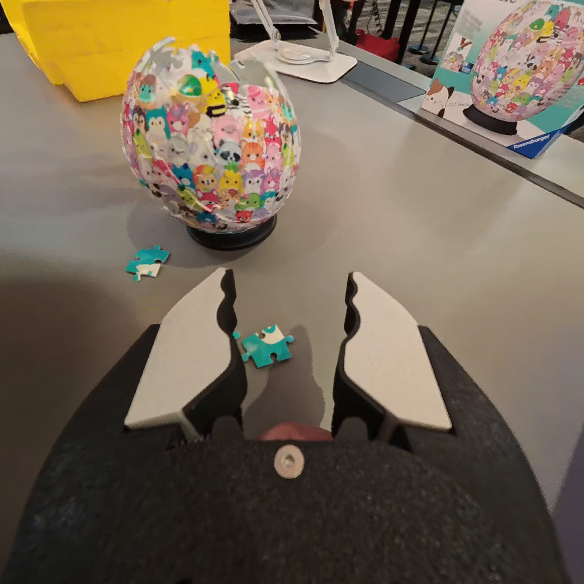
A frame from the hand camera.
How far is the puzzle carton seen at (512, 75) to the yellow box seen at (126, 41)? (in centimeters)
About 53 cm.
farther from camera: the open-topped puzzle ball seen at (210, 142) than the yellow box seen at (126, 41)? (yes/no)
No
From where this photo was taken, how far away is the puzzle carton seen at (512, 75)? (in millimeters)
Looks like 320 mm.
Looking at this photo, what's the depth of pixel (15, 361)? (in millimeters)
Close to 169 mm.
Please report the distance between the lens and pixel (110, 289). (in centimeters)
20 cm, roughly.
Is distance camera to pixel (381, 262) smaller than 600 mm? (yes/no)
Yes
